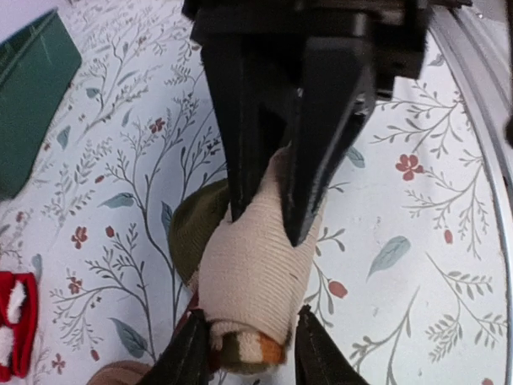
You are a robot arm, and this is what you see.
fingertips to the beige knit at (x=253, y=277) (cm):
2
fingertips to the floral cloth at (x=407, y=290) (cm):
9
